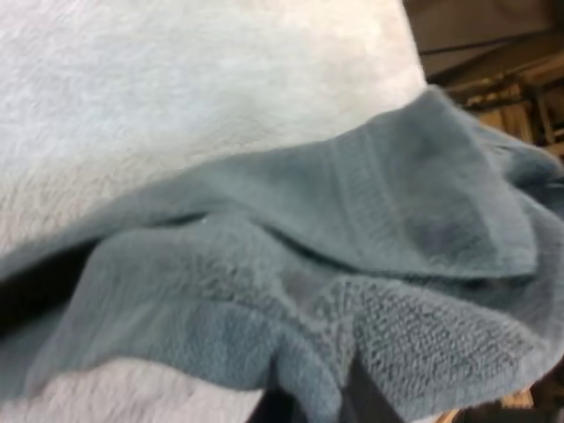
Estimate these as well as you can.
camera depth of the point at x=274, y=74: 14.6 inches.
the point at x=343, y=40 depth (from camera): 17.4 inches.
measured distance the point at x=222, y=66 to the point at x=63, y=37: 4.0 inches.
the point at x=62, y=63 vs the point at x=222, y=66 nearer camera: The point at x=62, y=63.
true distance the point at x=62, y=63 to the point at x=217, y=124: 3.7 inches.
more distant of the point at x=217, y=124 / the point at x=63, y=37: The point at x=217, y=124.
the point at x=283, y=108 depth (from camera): 14.7 inches.
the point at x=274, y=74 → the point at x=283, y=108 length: 1.0 inches.
